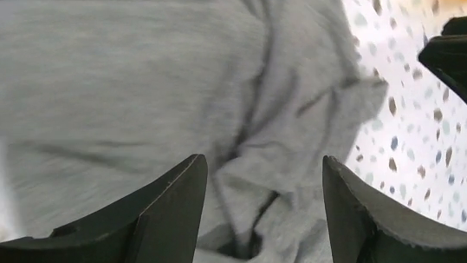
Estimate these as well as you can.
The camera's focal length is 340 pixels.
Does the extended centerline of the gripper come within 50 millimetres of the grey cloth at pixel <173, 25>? no
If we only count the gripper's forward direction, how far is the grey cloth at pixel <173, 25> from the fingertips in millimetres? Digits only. 119
